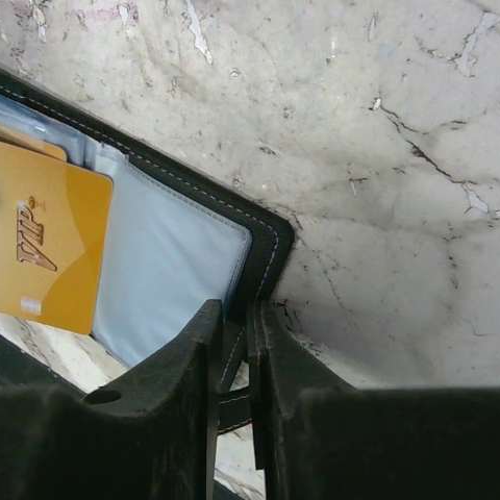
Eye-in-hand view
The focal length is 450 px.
axial distance tip to the card at column 31, row 244 = 0.030 m
the card at column 31, row 244 left or right of hand = left
